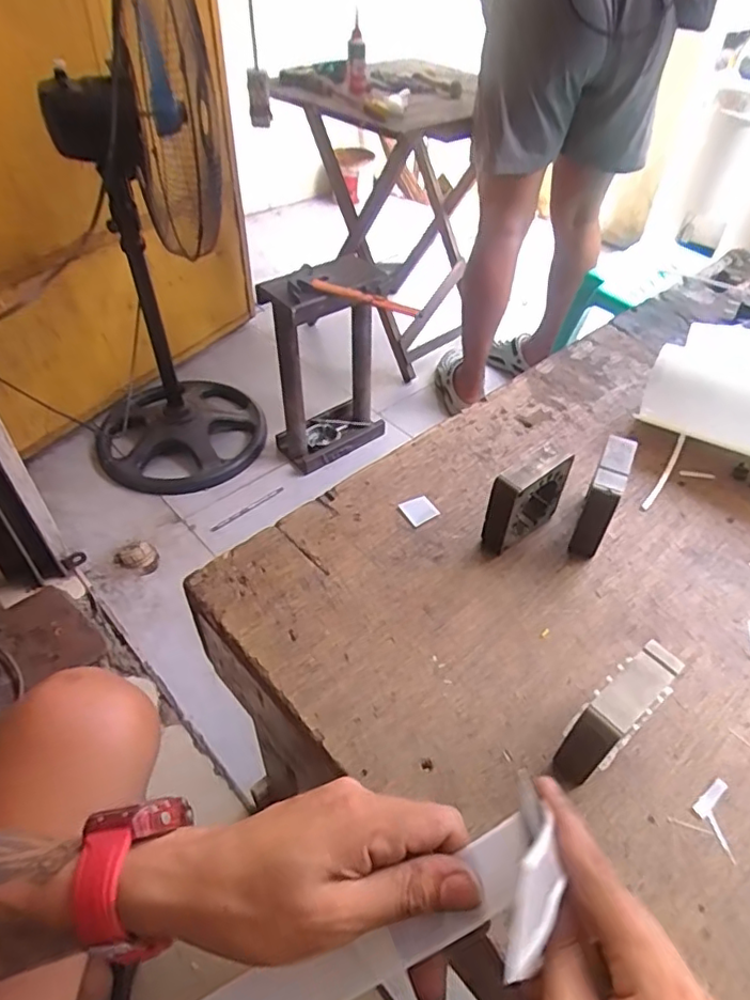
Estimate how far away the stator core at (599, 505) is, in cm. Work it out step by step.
Endpoints: (627, 438), (579, 560)
Real size ≈ 10.7 cm
Apparent size = √((627 - 579)² + (560 - 438)²) = 131 px
Focal length ≈ 600 px
Depth = focal length · real size / apparent size = 600 · 10.7 / 131 = 49.0 cm
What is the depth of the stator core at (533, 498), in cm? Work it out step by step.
Endpoints: (573, 455), (483, 551)
Real size ≈ 10.7 cm
Apparent size = √((573 - 483)² + (551 - 455)²) = 132 px
Depth = focal length · real size / apparent size = 600 · 10.7 / 132 = 48.6 cm
